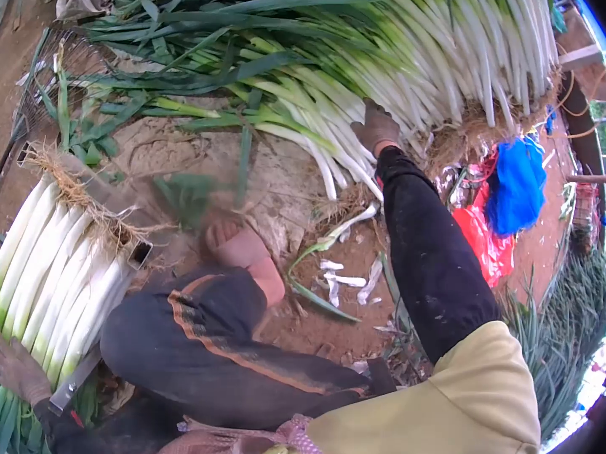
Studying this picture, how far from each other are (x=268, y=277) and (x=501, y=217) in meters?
0.92

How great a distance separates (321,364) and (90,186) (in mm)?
479

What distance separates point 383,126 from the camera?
1.510 feet

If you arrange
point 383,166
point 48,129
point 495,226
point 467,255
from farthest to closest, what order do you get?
1. point 495,226
2. point 48,129
3. point 383,166
4. point 467,255

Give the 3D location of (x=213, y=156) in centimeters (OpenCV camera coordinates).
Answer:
(-22.1, -17.9, 60.5)

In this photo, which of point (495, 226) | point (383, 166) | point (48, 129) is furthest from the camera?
point (495, 226)

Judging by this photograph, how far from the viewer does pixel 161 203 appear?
578mm

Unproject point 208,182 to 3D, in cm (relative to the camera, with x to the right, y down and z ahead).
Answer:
(-23.4, -11.2, 61.2)

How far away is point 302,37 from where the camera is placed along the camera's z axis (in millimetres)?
465

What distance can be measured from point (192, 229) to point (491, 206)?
102.7 cm

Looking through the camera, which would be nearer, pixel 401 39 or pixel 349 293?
pixel 401 39

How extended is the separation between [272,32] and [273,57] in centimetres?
6.3

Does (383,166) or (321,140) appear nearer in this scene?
(383,166)

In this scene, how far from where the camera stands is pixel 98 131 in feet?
1.59

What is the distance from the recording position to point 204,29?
0.41 metres

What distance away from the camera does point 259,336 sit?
678 mm

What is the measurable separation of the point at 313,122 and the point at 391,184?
11.12 inches

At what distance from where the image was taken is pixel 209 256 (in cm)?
60.7

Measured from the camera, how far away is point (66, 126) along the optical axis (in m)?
0.43

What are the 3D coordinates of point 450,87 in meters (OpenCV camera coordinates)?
(0.354, -0.307, 0.457)

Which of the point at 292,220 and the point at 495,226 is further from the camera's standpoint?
the point at 495,226

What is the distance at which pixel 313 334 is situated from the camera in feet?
2.37

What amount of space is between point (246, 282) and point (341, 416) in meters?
0.28
